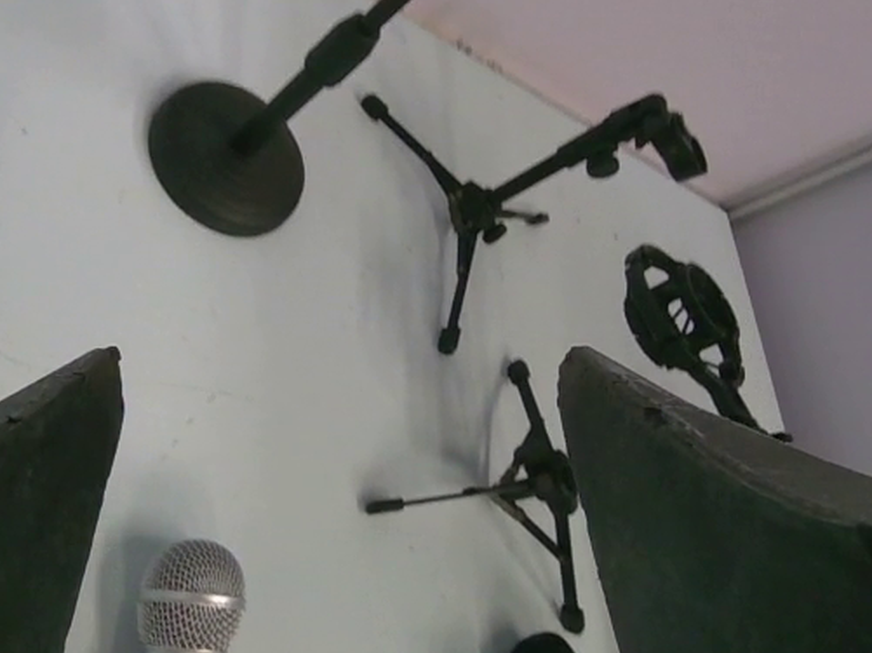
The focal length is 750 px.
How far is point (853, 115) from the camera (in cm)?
87.3
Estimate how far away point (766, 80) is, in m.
0.818
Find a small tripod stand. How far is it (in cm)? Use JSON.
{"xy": [549, 484], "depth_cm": 47.7}
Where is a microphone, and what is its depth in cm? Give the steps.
Position in the image: (190, 612)
Edge pixels: (138, 611), (240, 616)
Size in the image = √((240 - 138)² + (616 - 611)²) = 102 px
True size ≈ 4.5 cm
Depth = focal length · true size / size in the image = 750 · 4.5 / 102 = 33.1 cm
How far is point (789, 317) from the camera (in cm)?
95.2
